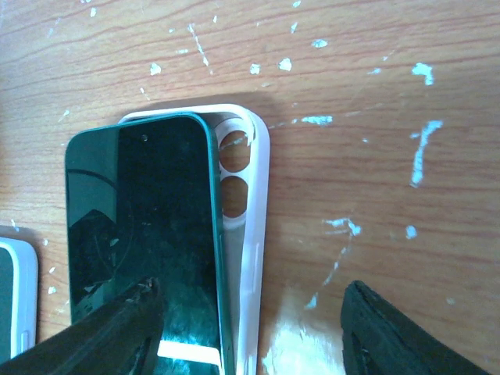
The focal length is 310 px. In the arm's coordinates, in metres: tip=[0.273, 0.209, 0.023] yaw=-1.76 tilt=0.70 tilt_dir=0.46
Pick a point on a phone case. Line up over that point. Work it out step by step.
Phone case: at (251, 195)
Where the gripper would land: (276, 277)
Gap right in the picture ≈ -0.006 m
Gap up in the picture ≈ 0.029 m
Picture right, in the arm's axes = (cos(yaw), sin(yaw)) = (cos(-1.76), sin(-1.76)) = (-0.188, -0.982)
Picture up, in the arm's axes = (-sin(yaw), cos(yaw)) = (0.982, -0.188)
Move = gap right * picture right + gap up * picture up = -0.006 * (-0.188, -0.982) + 0.029 * (0.982, -0.188) = (0.030, 0.000) m
Goal = tip + move = (0.273, 0.209) + (0.030, 0.000) = (0.303, 0.209) m
Length of the move = sqrt(0.030^2 + 0.000^2) = 0.030 m
Already lined up (within 0.02 m)? 0.030 >= 0.02, so no
